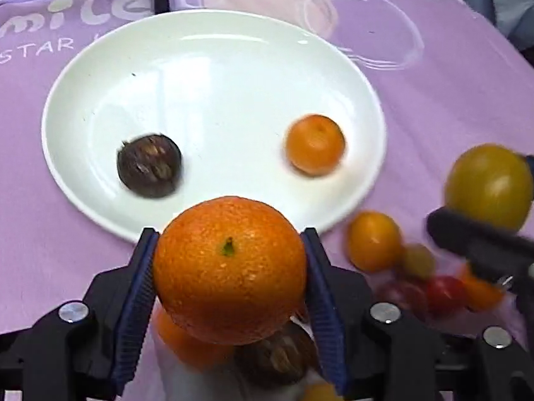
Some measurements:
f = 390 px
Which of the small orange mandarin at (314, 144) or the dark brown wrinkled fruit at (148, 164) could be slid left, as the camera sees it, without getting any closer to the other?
The dark brown wrinkled fruit

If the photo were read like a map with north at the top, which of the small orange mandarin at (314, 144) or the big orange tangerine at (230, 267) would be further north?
The small orange mandarin

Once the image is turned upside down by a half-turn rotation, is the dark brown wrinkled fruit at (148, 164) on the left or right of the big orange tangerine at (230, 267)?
Right

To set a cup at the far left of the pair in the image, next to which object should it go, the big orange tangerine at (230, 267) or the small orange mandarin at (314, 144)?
The big orange tangerine

